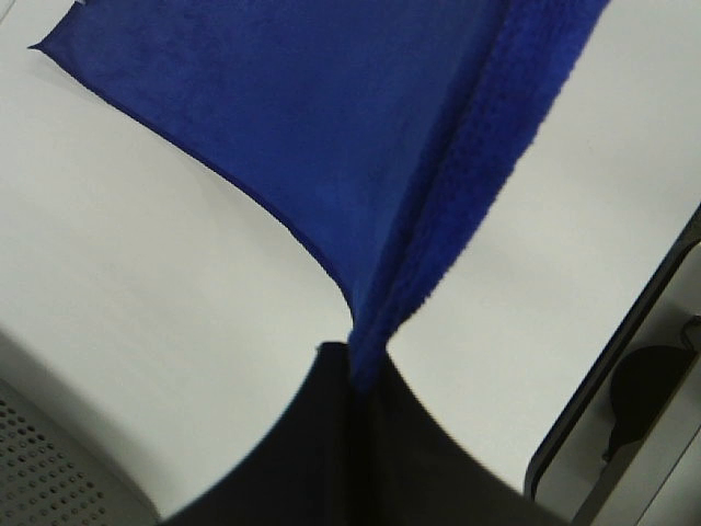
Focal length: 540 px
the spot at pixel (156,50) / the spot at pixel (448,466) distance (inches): 17.2
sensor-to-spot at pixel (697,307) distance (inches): 29.4
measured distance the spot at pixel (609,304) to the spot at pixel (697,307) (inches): 17.9
